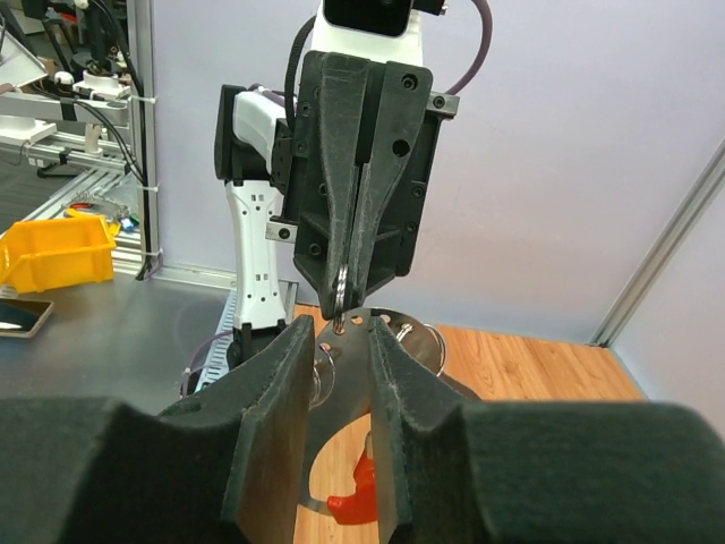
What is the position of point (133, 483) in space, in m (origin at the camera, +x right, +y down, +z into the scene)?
(-0.020, 0.019, 0.039)

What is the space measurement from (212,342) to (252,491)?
0.723 m

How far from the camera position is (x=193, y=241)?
0.870 m

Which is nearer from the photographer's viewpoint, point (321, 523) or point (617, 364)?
point (321, 523)

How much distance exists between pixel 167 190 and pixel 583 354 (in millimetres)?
916

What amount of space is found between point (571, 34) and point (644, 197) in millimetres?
357

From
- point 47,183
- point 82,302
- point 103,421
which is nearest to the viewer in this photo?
point 103,421

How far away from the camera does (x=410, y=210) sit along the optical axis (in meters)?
0.220

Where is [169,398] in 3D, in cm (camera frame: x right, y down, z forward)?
(-27.7, 18.9, 64.0)

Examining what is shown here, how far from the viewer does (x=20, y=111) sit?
2.254 feet

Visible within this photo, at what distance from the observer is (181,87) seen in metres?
0.714

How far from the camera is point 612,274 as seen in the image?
3.114ft

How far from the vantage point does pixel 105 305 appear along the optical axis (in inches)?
30.09

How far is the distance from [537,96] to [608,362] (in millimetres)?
584

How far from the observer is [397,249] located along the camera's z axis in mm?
222

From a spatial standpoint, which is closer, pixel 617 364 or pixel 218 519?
pixel 218 519

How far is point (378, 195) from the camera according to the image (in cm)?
18.0
